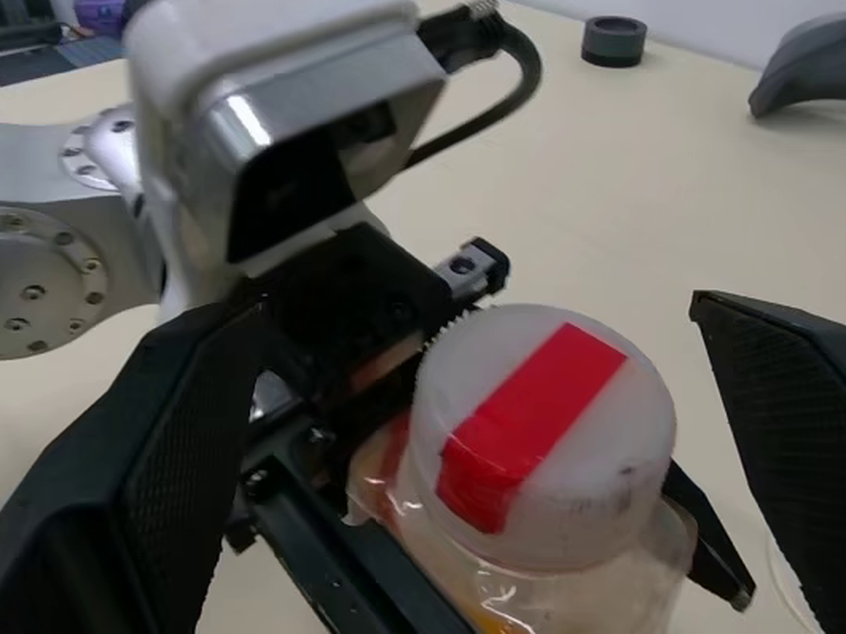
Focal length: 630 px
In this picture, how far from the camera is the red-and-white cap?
9.0 cm
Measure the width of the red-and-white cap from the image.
3.8 cm
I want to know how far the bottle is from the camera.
8.5 cm
